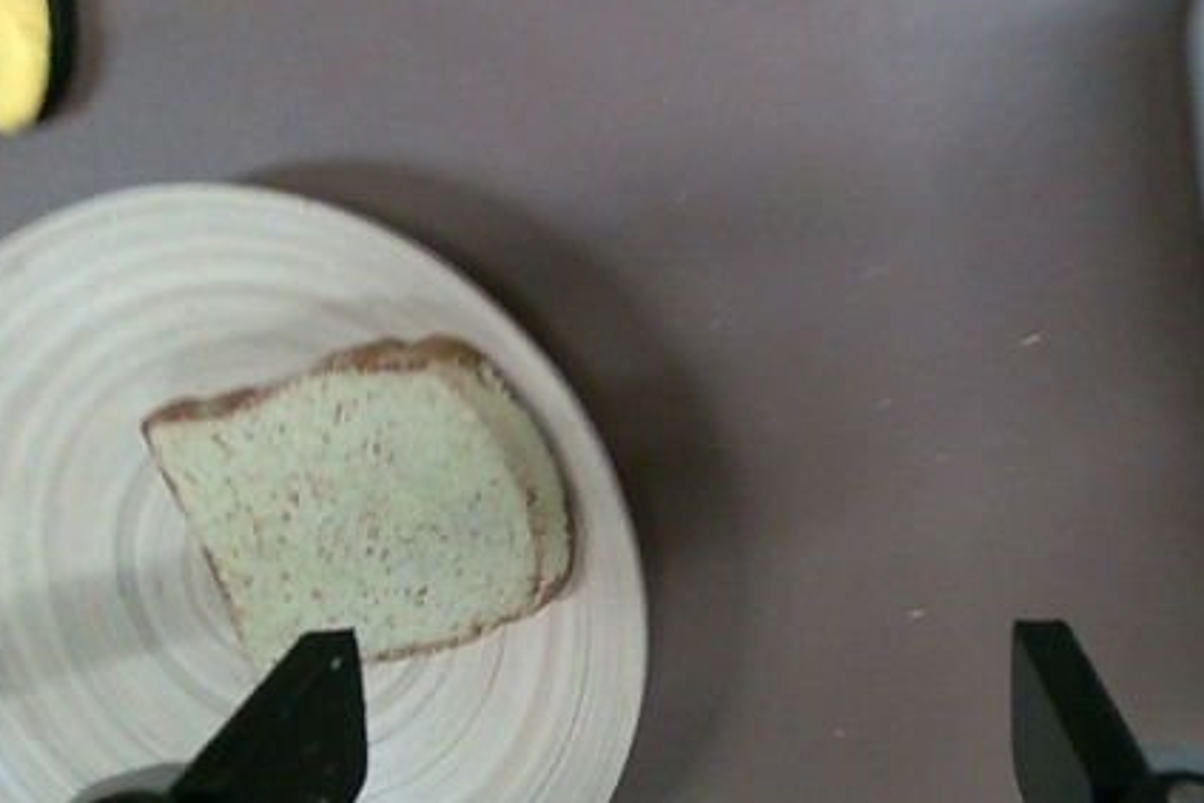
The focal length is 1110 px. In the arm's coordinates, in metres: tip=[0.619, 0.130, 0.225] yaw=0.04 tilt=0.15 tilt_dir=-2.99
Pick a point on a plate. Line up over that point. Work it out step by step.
Plate: at (18, 582)
Spot straight below the gripper: (820, 326)
Offset right in the image ~ -0.303 m
Offset up in the image ~ -0.099 m
Image right, in the arm's axes = (cos(yaw), sin(yaw)) = (cos(0.04), sin(0.04)) = (0.999, 0.040)
Image up, in the arm's axes = (-sin(yaw), cos(yaw)) = (-0.040, 0.999)
Move = offset right * image right + offset up * image up = -0.303 * (0.999, 0.040) + (-0.099) * (-0.040, 0.999) = (-0.299, -0.111) m
Goal = tip + move = (0.619, 0.130) + (-0.299, -0.111) = (0.320, 0.019) m
Distance to move = sqrt((-0.299)**2 + (-0.111)**2) = 0.319 m
Lined up to begin with (within 0.02 m)? 0.319 >= 0.02, so no
